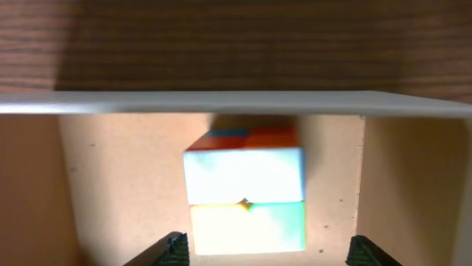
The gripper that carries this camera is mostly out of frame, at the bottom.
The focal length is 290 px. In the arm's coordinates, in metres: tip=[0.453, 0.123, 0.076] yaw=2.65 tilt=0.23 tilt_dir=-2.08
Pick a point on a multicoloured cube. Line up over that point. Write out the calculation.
Multicoloured cube: pixel (243, 162)
Spot straight below the gripper: (266, 218)
Offset right in the image ≈ -0.010 m
Offset up in the image ≈ 0.025 m
Image right, in the arm's axes = (cos(yaw), sin(yaw)) = (cos(2.65), sin(2.65)) = (-0.882, 0.472)
Image up, in the arm's axes = (-sin(yaw), cos(yaw)) = (-0.472, -0.882)
Move = offset right · image right + offset up · image up = -0.010 · (-0.882, 0.472) + 0.025 · (-0.472, -0.882) = (-0.003, -0.027) m
Goal = tip + move = (0.453, 0.123) + (-0.003, -0.027) = (0.450, 0.096) m
Distance to move = √((-0.003)² + (-0.027)²) = 0.027 m
Already lined up (within 0.02 m)? 0.027 ≥ 0.02, so no
